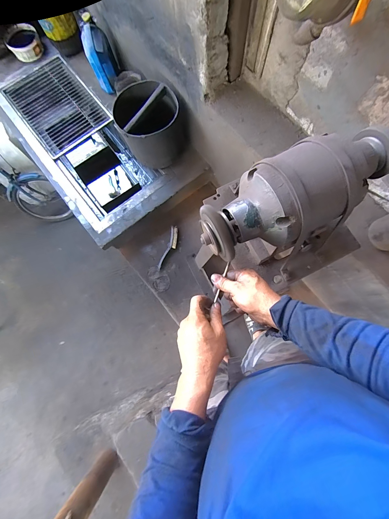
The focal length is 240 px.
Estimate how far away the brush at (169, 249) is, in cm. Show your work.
Edge pixels: (176, 226), (160, 271)
Physical size across the line of sight: about 27.0 cm
Size in pixels = sqrt((176 - 160)^2 + (271 - 226)^2) = 48 px
Distance from the camera = focal length * physical size / size in pixels = 240 * 27.0 / 48 = 135.0 cm
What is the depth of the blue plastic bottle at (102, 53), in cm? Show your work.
Edge pixels: (82, 13), (115, 94)
Physical size across the line of sight: about 47.0 cm
Size in pixels = sqrt((115 - 82)^2 + (94 - 13)^2) = 87 px
Distance from the camera = focal length * physical size / size in pixels = 240 * 47.0 / 87 = 129.7 cm
